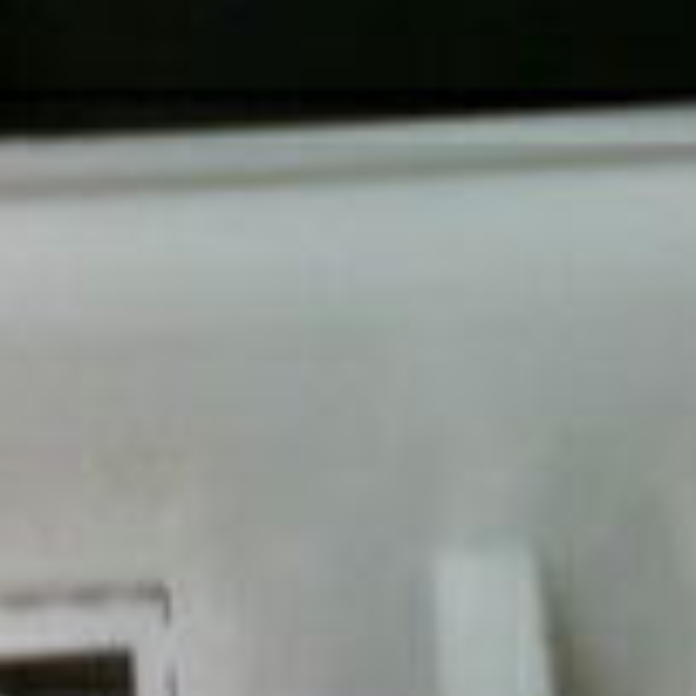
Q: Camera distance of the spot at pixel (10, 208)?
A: 7.0 cm from the camera.
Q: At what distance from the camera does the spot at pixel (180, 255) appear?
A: It's about 7.5 cm away.
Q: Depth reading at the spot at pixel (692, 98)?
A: The spot at pixel (692, 98) sits about 13.3 cm away.
